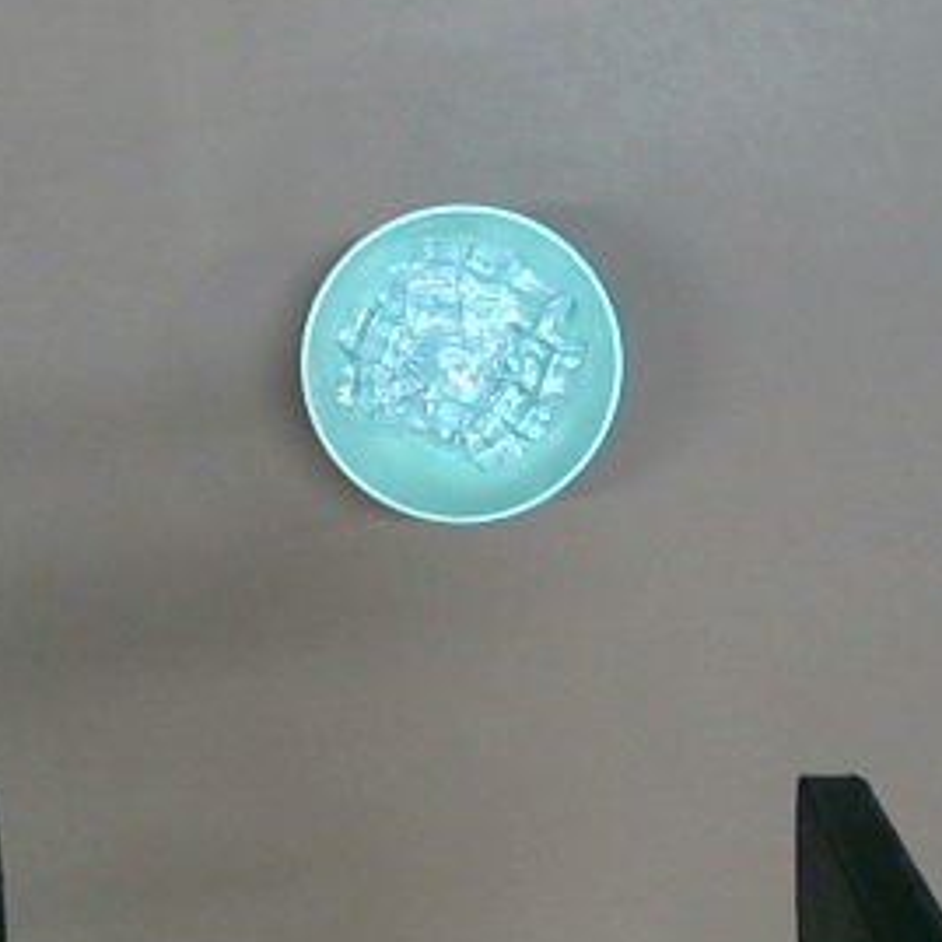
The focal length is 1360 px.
> Please work out how wide the bowl at (569, 449) is.
About 5.4 in.
> Find the depth of the bowl at (569, 449).
About 23.2 in.
